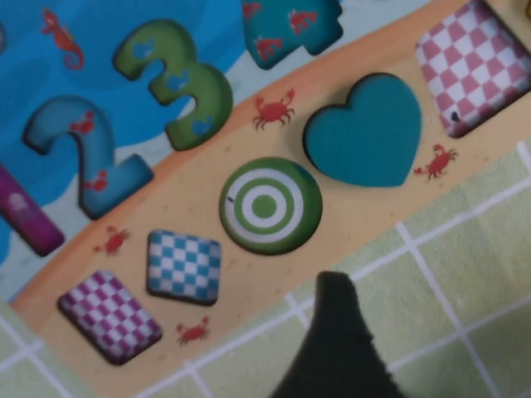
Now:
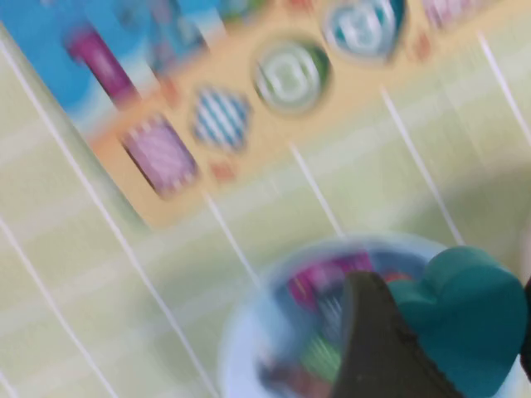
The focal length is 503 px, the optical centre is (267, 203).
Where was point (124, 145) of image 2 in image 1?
[64, 311]
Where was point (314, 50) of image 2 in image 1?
[300, 175]
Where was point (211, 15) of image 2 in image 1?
[160, 146]
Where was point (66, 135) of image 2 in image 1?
out of view
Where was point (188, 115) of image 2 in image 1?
[146, 269]
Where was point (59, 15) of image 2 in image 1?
out of view
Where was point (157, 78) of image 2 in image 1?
[98, 228]
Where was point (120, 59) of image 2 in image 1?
[46, 208]
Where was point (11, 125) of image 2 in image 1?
out of view
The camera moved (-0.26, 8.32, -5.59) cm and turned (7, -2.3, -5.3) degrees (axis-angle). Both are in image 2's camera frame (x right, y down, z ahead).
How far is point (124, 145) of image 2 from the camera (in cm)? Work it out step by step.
Match in image 1: (64, 311)
Lens distortion: small
With the camera's turn undone = (64, 311) rotated by (-7, 2.3, 5.3) degrees = (69, 356)
Shift in y = 356 - 145 = 211 px
Pixels from centre = 356 - 203 = 153 px
Depth = (focal length × move down - pixels from centre × move ahead) / shift = (503 × 8.32 - 153 × (-5.59)) / 211 = (4184.96 - (-855.27)) / 211 = 5040.23 / 211 = 23.9 cm
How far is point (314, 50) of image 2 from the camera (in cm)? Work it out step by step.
Match in image 1: (300, 175)
Lens distortion: small
With the camera's turn undone = (300, 175) rotated by (-7, 2.3, 5.3) degrees = (320, 241)
Shift in y = 241 - 50 = 191 px
Pixels from centre = 241 - 203 = 38 px
Depth = (focal length × move down - pixels from centre × move ahead) / shift = (503 × 8.32 - 38 × (-5.59)) / 191 = (4184.96 - (-212.42)) / 191 = 4397.38 / 191 = 23.0 cm
